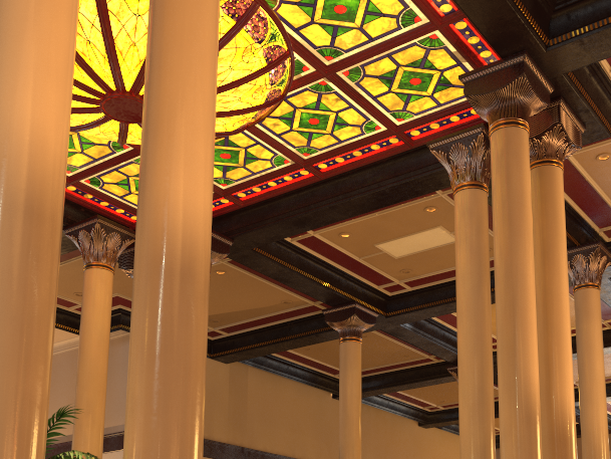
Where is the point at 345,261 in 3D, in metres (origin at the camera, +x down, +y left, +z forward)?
(0.47, -0.59, 13.15)

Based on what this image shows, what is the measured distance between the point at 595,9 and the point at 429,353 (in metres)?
9.37

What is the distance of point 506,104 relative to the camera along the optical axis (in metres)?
8.16

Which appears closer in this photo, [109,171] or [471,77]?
[471,77]

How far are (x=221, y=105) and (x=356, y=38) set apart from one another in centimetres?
139

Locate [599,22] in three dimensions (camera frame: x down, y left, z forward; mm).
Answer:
(-1731, -2478, 7777)

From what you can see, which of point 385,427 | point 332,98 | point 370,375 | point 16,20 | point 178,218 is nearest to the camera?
point 16,20

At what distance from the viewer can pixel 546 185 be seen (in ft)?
28.1

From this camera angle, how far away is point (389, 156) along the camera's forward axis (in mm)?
10223

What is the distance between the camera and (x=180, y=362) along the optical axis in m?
3.96

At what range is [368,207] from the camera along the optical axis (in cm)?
1085

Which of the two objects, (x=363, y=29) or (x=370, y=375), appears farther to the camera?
(x=370, y=375)

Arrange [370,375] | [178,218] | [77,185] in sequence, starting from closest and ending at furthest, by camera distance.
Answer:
1. [178,218]
2. [77,185]
3. [370,375]

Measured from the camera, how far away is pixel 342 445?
13.1 meters

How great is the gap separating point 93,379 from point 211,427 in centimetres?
590

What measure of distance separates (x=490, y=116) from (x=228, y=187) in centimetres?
390

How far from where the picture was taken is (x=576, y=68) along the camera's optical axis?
826 centimetres

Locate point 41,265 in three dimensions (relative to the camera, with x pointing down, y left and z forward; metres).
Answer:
(0.15, 1.00, 3.51)

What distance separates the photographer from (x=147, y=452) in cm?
378

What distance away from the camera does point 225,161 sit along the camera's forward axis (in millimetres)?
10552

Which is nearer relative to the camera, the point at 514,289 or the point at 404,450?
the point at 514,289

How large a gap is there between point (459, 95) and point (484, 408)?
319cm

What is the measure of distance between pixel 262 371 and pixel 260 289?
4008 mm
